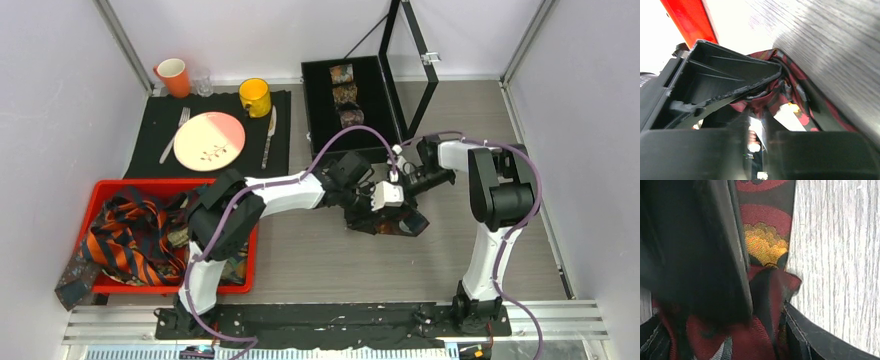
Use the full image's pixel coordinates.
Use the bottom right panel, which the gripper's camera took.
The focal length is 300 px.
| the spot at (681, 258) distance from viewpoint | 3.4 inches. |
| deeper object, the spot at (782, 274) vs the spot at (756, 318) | The spot at (782, 274). |
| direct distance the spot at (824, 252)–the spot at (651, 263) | 3.9 inches. |
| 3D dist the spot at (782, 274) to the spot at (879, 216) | 2.4 inches. |
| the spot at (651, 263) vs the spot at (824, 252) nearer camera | The spot at (651, 263). |
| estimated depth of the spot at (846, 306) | 6.5 inches. |
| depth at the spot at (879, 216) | 6.4 inches. |
